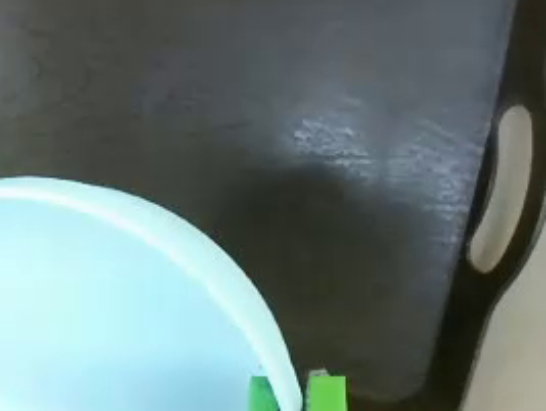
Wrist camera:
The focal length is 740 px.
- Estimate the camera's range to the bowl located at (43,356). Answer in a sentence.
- I'd estimate 6.6 inches.
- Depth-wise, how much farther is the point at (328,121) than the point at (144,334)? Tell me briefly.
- Roughly 8.7 inches.
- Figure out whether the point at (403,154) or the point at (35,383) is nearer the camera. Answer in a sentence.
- The point at (35,383) is nearer the lens.
